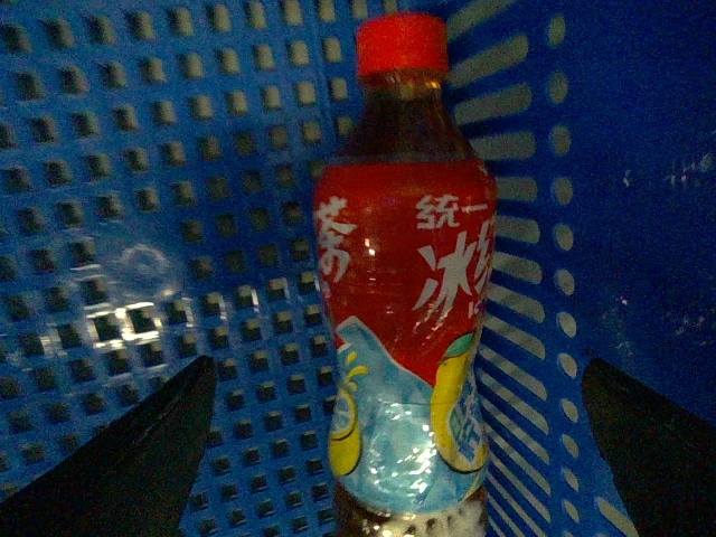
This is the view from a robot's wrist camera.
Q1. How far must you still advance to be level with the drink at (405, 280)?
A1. 4.1 cm

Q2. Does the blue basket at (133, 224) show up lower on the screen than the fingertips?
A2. no

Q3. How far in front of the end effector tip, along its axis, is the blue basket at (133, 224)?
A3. 7.9 cm

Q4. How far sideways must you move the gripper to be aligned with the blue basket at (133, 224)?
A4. left 9.3 cm

